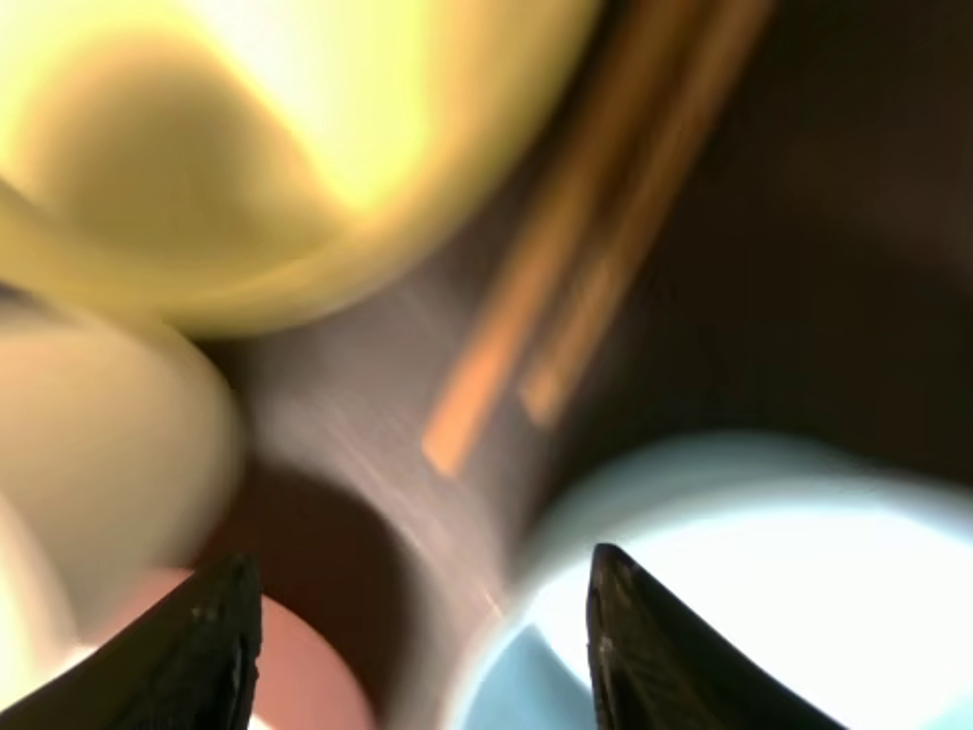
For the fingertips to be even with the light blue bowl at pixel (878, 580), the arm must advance 42 mm.
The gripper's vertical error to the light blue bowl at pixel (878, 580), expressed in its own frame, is 35 mm down.
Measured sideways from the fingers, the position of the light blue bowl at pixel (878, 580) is 104 mm to the right.
